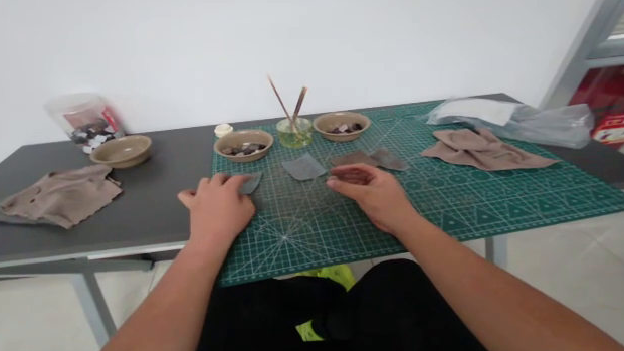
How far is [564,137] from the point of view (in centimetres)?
56.0

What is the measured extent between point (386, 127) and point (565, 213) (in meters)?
0.347

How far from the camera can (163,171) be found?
643 millimetres

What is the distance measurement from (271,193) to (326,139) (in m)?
0.209

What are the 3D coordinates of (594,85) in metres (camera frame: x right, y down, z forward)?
(1.141, -0.489, 1.282)

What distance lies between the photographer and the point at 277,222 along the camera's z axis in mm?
470

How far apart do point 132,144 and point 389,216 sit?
52.5 cm

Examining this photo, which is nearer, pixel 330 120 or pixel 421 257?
pixel 421 257

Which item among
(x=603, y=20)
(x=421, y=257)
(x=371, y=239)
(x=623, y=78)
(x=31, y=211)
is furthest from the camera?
(x=623, y=78)

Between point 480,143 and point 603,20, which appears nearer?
point 480,143

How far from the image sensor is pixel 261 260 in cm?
43.2

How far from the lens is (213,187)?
17.27 inches

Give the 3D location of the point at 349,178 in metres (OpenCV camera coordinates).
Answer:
(0.054, 0.003, 0.477)

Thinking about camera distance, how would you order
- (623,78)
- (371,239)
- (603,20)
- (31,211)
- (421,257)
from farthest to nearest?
1. (623,78)
2. (603,20)
3. (31,211)
4. (371,239)
5. (421,257)

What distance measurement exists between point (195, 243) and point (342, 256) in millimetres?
187

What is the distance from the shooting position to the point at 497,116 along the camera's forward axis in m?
0.621

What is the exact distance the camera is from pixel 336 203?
19.38 inches

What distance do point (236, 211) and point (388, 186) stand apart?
0.205m

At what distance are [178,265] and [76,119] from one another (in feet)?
1.850

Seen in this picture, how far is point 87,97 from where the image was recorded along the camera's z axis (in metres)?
0.615

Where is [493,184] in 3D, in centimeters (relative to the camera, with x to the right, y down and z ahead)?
(27.9, 1.6, 51.0)

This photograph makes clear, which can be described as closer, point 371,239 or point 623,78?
point 371,239

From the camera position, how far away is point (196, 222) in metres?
0.425
